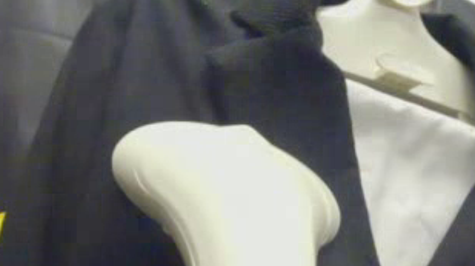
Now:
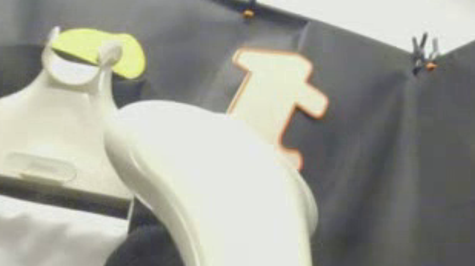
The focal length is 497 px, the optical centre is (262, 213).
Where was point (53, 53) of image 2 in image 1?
out of view
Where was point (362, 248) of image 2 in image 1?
out of view
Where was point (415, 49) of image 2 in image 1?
out of view
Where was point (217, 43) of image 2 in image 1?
hidden
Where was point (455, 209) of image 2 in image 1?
out of view
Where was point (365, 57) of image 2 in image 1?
out of view
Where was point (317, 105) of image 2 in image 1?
hidden
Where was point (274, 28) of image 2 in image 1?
out of view
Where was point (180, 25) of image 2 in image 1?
out of view
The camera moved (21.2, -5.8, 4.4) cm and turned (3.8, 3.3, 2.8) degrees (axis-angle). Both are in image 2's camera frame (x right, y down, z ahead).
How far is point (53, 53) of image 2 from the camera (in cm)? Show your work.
Match in image 1: out of view, so can't triangulate
Depth: about 31.7 cm
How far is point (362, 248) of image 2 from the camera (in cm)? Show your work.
Match in image 1: out of view, so can't triangulate
Depth: about 82.1 cm
